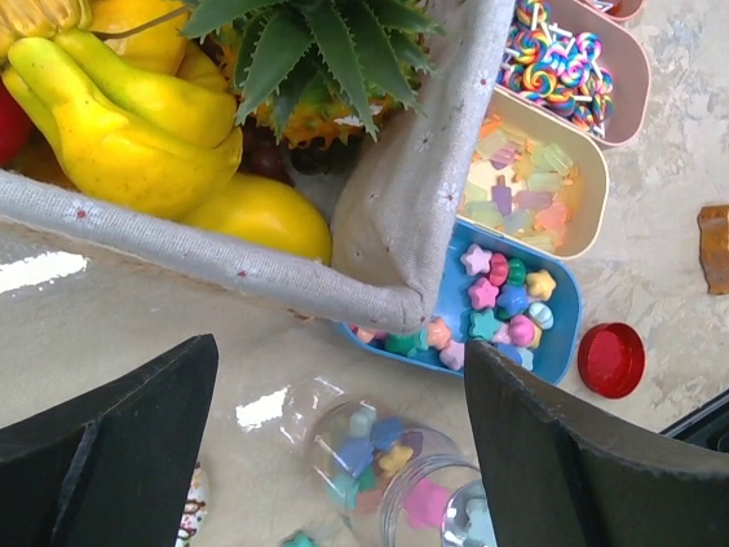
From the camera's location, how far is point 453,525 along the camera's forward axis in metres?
0.231

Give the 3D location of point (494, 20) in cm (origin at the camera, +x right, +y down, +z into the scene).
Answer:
(5.0, -9.7, 19.0)

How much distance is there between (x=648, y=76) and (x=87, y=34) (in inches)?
16.29

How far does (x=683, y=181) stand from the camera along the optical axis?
1.568ft

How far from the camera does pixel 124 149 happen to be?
0.170 meters

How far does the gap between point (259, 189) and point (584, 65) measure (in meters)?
0.286

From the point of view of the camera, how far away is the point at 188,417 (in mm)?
124

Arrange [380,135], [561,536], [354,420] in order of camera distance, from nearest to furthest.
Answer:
[561,536] < [380,135] < [354,420]

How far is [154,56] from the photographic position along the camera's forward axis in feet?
0.697

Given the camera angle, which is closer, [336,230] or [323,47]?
[323,47]

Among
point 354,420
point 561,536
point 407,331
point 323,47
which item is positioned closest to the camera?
point 561,536

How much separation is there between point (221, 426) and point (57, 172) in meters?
0.180

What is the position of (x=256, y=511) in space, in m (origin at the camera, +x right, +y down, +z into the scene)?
(-0.071, 0.156, 0.330)

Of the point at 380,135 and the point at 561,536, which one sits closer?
the point at 561,536

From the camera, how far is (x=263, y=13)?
0.151m

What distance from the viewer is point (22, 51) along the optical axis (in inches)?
6.13

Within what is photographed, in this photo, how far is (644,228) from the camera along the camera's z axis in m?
0.458

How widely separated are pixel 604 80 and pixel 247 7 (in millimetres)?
376

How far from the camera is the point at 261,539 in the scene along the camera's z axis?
331mm

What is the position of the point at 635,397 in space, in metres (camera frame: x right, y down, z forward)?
(0.242, 0.111, 0.448)

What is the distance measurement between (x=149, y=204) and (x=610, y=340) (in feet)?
1.305

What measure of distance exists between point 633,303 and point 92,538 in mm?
468

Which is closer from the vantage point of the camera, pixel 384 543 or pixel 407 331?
pixel 407 331
